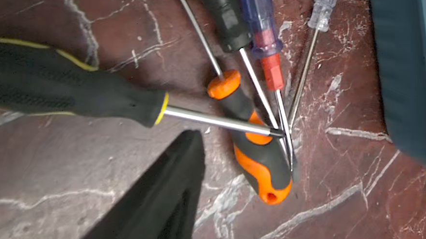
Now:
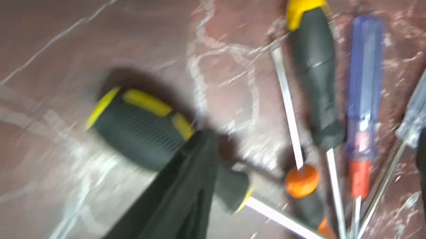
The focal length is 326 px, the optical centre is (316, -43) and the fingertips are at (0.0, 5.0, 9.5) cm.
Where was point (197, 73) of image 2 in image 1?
[77, 8]
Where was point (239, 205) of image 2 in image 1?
[157, 115]
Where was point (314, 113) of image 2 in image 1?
[219, 21]
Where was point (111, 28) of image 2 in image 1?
out of view
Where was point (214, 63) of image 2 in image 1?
out of view
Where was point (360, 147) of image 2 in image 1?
[268, 43]
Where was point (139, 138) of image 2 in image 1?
[10, 78]
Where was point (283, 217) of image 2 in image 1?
[210, 118]
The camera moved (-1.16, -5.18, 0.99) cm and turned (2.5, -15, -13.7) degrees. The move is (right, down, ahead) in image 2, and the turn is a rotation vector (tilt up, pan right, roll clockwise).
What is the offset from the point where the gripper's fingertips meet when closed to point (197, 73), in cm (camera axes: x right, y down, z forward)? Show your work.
Same point in image 1: (77, 8)
Lens distortion: small
Corrected for the turn = (77, 8) rotated by (-2.5, 15, 13.7) degrees = (182, -27)
Parallax in y = -27 - 73 = -100 px
Pixels from centre = -27 - (-43) = 16 px
Depth = (focal length * move down - pixels from centre * move ahead) / parallax = (326 * (-5.18) - 16 * 0.99) / (-100) = (-1688.68 - 15.84) / (-100) = -1704.52 / (-100) = 17.0 cm
Right of the camera ≈ -6.2 cm
Down from the camera ≈ 5.7 cm
From the fingertips = (right, down, depth) - fingertips = (-6.2, 5.7, 17.0) - (0.0, 5.0, 9.5) = (-6.2, 0.7, 7.5) cm
Between the fingers? no
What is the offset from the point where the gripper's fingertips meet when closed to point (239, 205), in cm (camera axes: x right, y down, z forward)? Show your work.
Same point in image 1: (157, 115)
Lens distortion: small
Corrected for the turn = (157, 115) rotated by (-2.5, 15, 13.7) degrees = (219, 87)
Parallax in y = 87 - 205 = -118 px
Pixels from centre = 87 - (-43) = 130 px
Depth = (focal length * move down - pixels from centre * move ahead) / parallax = (326 * (-5.18) - 130 * 0.99) / (-118) = (-1688.68 - 128.7) / (-118) = -1817.38 / (-118) = 15.4 cm
Right of the camera ≈ -3.6 cm
Down from the camera ≈ 11.0 cm
From the fingertips = (right, down, depth) - fingertips = (-3.6, 11.0, 15.4) - (0.0, 5.0, 9.5) = (-3.6, 6.0, 5.9) cm
Between the fingers? no
